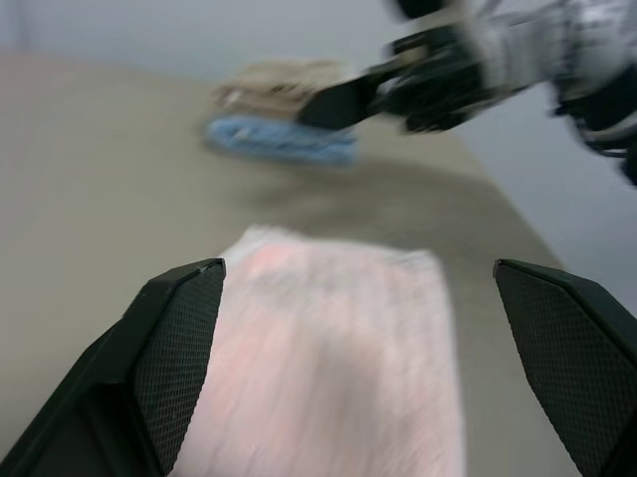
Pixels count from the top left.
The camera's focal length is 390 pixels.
Question: How far is point (216, 94) from where the picture was taken? Report lengths in centimetres.
Answer: It's about 42.2cm away.

Question: Estimate depth: point (236, 455). Report lengths in centimetres.
Answer: Depth: 14.6cm.

Question: Relative to the camera, is point (609, 436) nearer than the towel seen at (327, 337)? Answer yes or no.
Answer: yes

Question: Tell which is farther away: point (429, 410) or point (477, 93).
Answer: Point (477, 93) is further away.

